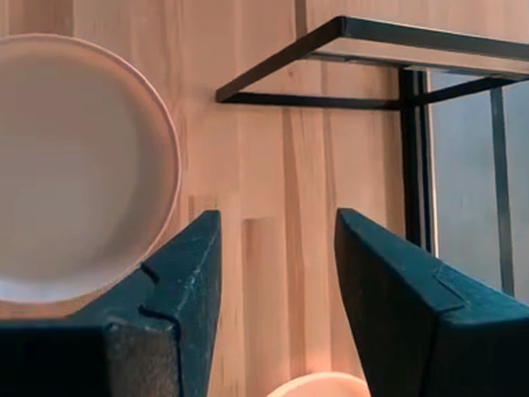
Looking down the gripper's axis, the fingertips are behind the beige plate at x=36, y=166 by 7.8 inches.
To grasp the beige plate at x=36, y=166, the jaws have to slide left.
